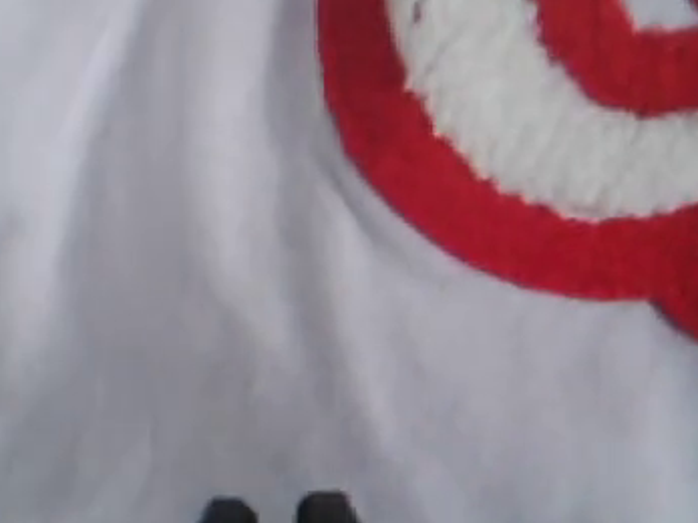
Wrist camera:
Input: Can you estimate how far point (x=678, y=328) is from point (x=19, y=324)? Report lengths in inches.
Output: Close to 3.8 in.
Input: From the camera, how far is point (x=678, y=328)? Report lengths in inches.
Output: 5.5 in or so.
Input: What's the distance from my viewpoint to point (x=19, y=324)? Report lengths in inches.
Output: It's 6.0 in away.
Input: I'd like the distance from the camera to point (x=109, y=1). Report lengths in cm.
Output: I'd say 14.6 cm.
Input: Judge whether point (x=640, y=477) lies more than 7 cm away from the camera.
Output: yes
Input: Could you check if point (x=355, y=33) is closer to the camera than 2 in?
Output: no
